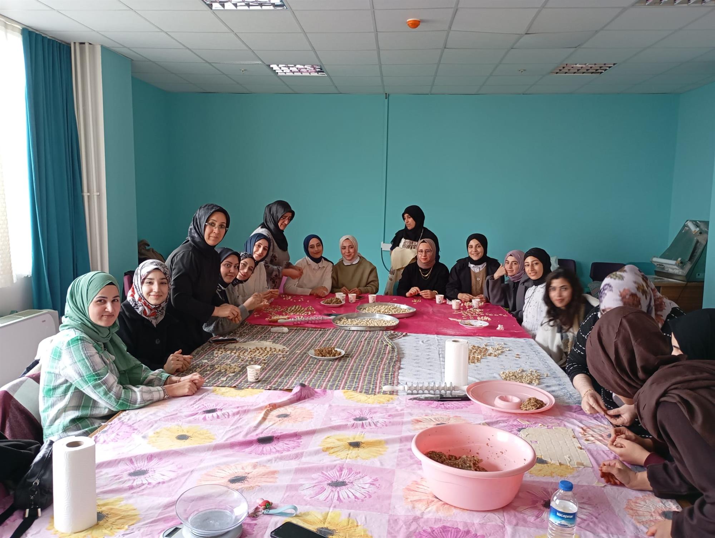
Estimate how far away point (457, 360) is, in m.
2.05
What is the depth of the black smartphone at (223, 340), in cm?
268.9
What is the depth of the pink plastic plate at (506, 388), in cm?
195.7
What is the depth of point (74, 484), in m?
1.12
